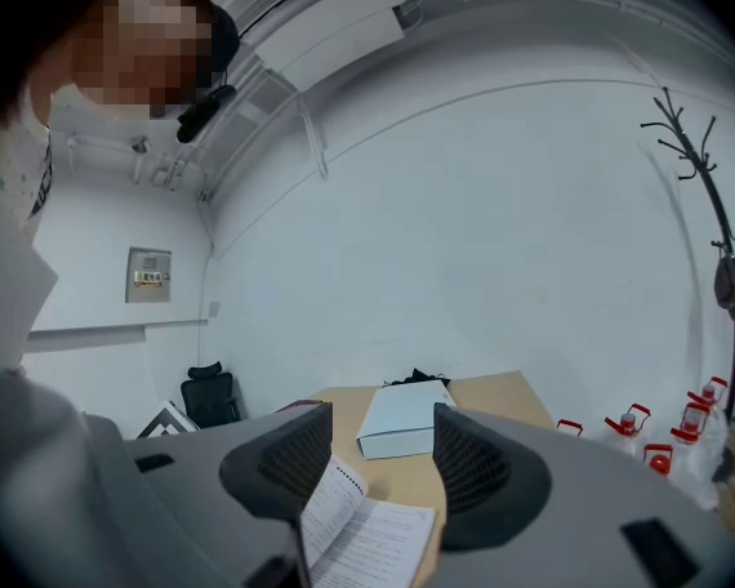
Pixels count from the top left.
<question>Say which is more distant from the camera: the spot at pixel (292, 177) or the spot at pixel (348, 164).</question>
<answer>The spot at pixel (292, 177).</answer>
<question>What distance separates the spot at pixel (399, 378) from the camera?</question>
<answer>84.4 centimeters.</answer>
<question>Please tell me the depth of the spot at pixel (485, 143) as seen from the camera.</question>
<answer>68.3 centimeters.</answer>
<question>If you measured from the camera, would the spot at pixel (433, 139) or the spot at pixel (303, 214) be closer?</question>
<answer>The spot at pixel (433, 139).</answer>
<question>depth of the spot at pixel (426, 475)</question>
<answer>26.7 centimeters.</answer>
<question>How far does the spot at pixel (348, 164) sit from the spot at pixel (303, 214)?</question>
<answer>41.1 centimeters.</answer>
